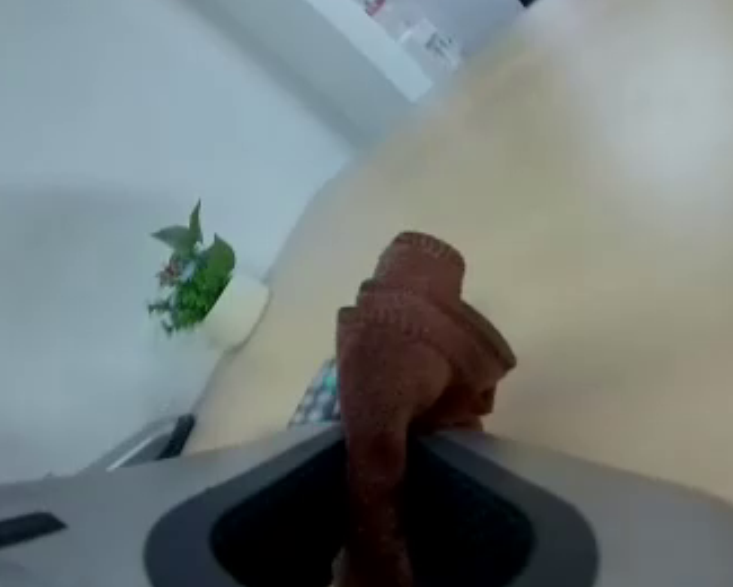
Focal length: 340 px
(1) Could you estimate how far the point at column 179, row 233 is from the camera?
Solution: 20.9 in
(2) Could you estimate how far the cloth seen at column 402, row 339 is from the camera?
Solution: 4.0 in
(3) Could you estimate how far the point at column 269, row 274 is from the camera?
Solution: 28.9 in
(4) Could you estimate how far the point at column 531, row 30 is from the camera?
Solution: 15.6 in
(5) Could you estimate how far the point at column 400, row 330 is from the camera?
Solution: 4.0 in
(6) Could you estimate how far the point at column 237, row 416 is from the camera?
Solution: 15.5 in
